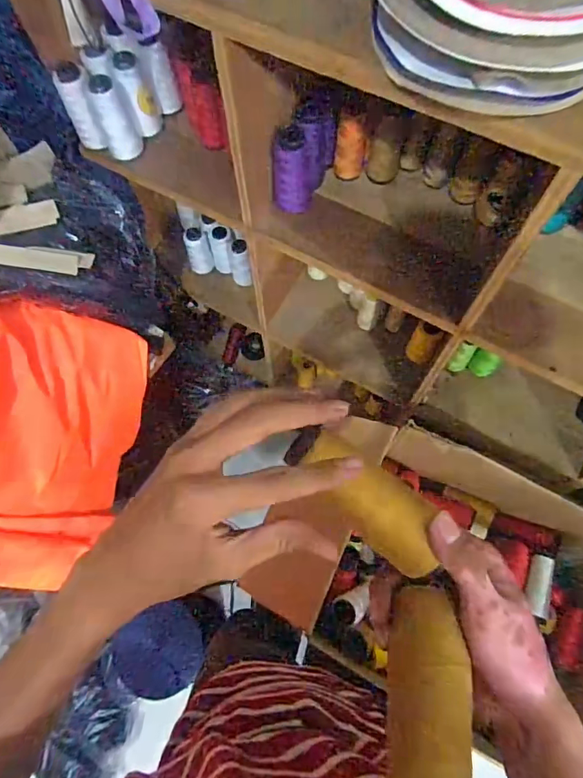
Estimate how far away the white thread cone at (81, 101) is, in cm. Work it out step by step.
Edge pixels: (64, 62), (91, 151)
True span ≈ 13.7 cm
Span in the image = √((91 - 64)² + (151 - 62)²) = 93 px
Focal length ≈ 460 px
Distance = focal length · true span / span in the image = 460 · 13.7 / 93 = 67.8 cm
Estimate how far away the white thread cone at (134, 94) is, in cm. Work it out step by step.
Edge pixels: (117, 51), (155, 136)
True span ≈ 13.8 cm
Span in the image = √((155 - 117)² + (136 - 51)²) = 93 px
Distance = focal length · true span / span in the image = 460 · 13.8 / 93 = 68.3 cm
